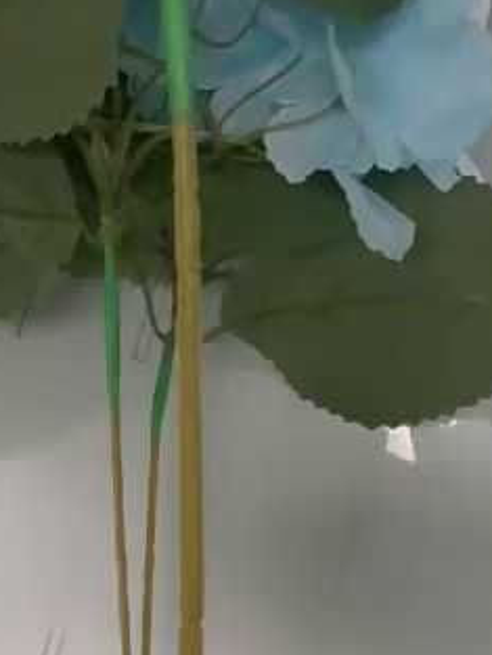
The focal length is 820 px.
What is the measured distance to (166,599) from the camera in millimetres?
262

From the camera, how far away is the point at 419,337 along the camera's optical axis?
0.275 m

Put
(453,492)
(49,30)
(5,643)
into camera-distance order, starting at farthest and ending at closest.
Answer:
1. (453,492)
2. (5,643)
3. (49,30)

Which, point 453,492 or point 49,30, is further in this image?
point 453,492

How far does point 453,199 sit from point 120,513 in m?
0.146

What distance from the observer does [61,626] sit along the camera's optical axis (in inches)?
10.17

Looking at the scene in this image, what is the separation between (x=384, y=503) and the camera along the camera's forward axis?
278mm

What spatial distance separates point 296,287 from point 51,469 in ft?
0.351

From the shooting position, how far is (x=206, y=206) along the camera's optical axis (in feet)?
0.881

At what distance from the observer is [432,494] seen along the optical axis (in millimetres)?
279

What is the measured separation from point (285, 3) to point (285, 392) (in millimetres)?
135

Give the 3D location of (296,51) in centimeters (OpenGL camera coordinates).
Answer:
(1.2, 6.7, -21.5)

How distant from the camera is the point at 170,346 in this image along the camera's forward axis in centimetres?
30.4

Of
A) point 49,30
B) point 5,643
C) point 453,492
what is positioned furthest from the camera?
point 453,492

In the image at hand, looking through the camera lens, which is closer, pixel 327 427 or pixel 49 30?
pixel 49 30

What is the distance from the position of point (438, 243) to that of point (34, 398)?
5.92 inches

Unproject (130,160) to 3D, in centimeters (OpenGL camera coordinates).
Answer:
(-3.3, 4.7, -24.1)

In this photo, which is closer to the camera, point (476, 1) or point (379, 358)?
point (476, 1)

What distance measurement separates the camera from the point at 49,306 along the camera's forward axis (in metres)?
0.319

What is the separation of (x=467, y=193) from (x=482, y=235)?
0.044 ft

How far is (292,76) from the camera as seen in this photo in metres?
0.220

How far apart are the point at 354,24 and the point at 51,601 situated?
0.193 metres

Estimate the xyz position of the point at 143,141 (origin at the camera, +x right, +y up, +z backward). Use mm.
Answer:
(-30, 52, -245)
